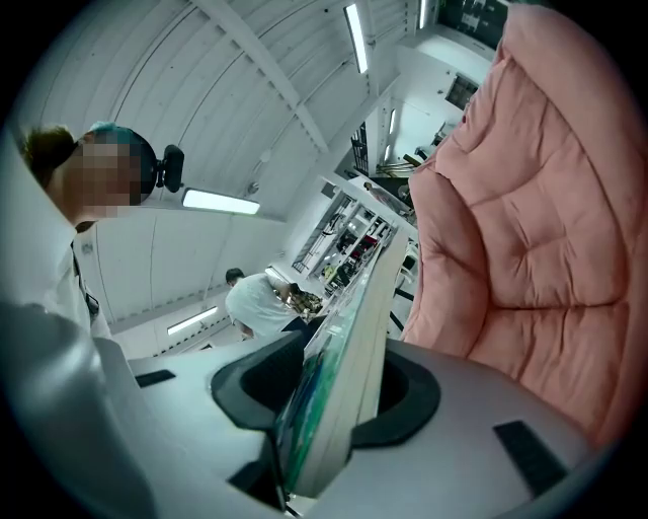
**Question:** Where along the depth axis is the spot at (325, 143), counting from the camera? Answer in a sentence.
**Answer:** In this image, the depth of the spot at (325, 143) is roughly 2.637 meters.

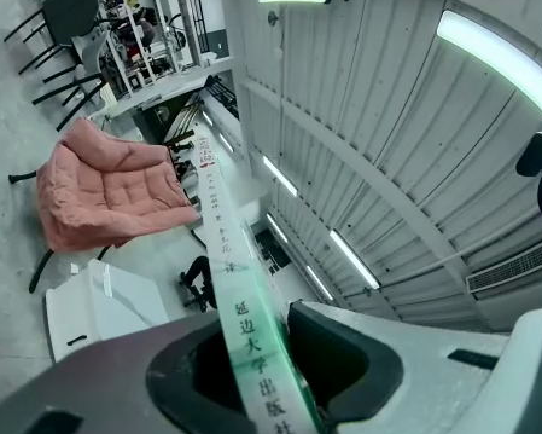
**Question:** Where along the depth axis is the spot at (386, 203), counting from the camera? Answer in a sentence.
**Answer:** In this image, the depth of the spot at (386, 203) is roughly 2.107 meters.

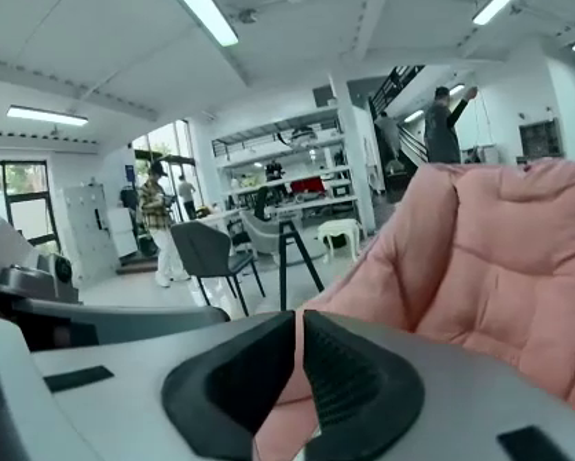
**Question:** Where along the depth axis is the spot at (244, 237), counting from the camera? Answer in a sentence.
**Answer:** In this image, the depth of the spot at (244, 237) is roughly 2.443 meters.

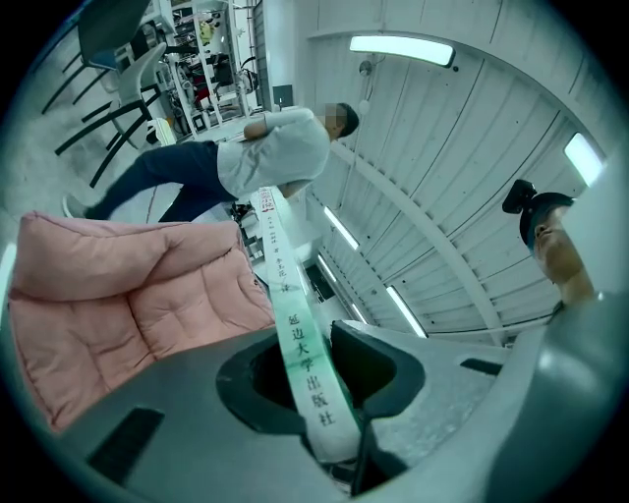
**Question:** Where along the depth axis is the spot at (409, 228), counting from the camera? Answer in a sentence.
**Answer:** In this image, the depth of the spot at (409, 228) is roughly 2.009 meters.

